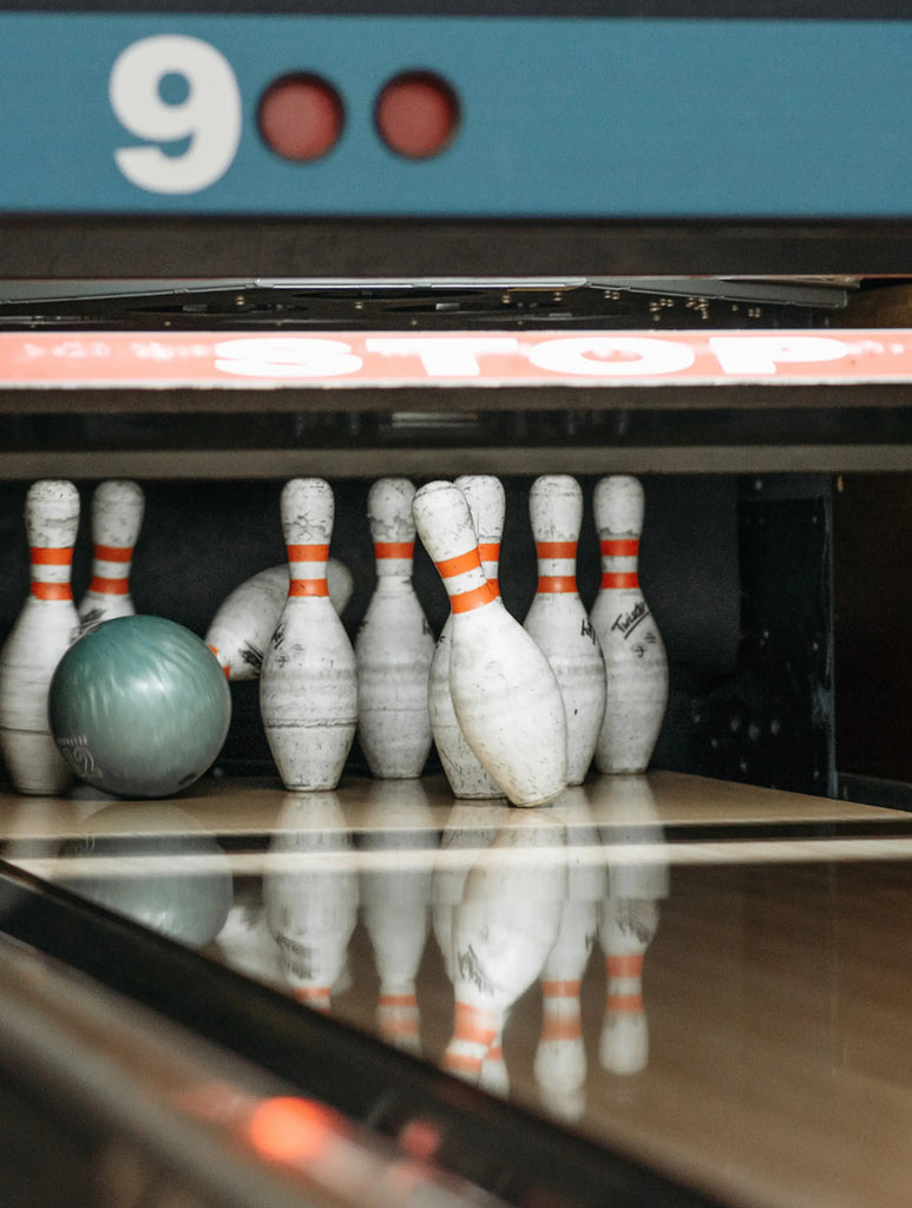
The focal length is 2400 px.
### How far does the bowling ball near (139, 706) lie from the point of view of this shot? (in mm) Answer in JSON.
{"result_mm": 2747}

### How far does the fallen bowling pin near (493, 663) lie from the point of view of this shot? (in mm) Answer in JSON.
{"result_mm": 2717}

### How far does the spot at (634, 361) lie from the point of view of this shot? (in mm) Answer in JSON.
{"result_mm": 2734}

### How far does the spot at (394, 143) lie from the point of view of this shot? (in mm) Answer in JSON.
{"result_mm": 1157}

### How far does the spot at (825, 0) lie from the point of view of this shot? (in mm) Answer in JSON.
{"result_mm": 1150}

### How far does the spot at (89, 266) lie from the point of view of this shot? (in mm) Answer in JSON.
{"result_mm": 1269}

